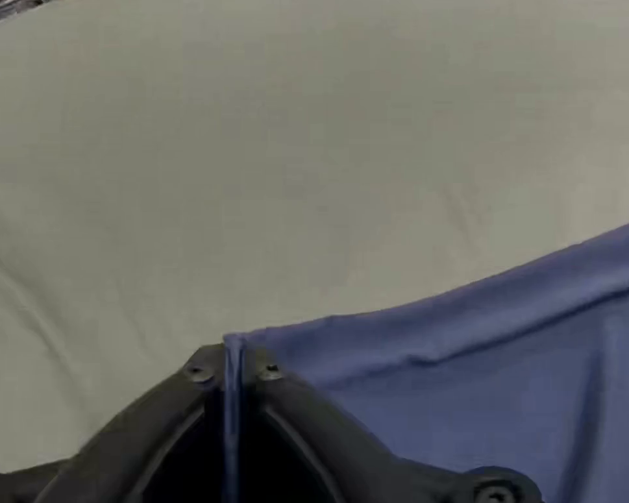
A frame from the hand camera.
Camera distance of the point at <104, 108>?

~0.289 metres

Estimate the depth separation of the point at <467, 41> relative to the point at <434, 280>.

~0.149 metres

Report the point-to-point distance between the point at <497, 261> and the point at <104, 108>.

~0.346 metres

